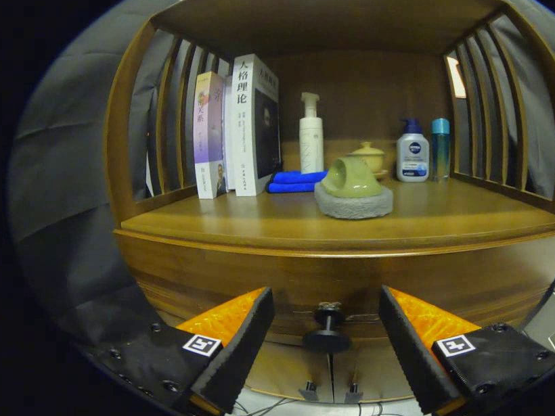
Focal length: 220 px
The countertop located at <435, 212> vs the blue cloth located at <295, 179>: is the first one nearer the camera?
yes

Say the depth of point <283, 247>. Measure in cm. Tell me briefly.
The distance from the camera to point <283, 247> is 16.0 cm.

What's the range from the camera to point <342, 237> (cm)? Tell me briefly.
The distance from the camera to point <342, 237> is 15.3 cm.

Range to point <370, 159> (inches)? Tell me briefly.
The distance from the camera to point <370, 159> is 14.0 in.

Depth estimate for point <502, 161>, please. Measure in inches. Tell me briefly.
The camera is separated from point <502, 161> by 7.8 in.

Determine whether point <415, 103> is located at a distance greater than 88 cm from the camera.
no

